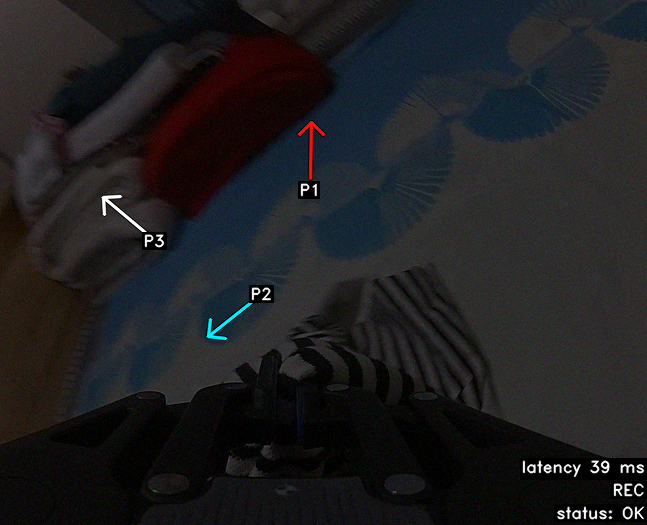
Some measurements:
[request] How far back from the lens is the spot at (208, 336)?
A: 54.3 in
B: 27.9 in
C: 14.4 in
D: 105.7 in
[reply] B: 27.9 in
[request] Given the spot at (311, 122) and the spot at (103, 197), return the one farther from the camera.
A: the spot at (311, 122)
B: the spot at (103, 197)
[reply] B: the spot at (103, 197)
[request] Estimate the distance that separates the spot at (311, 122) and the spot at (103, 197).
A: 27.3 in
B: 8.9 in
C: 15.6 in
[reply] A: 27.3 in
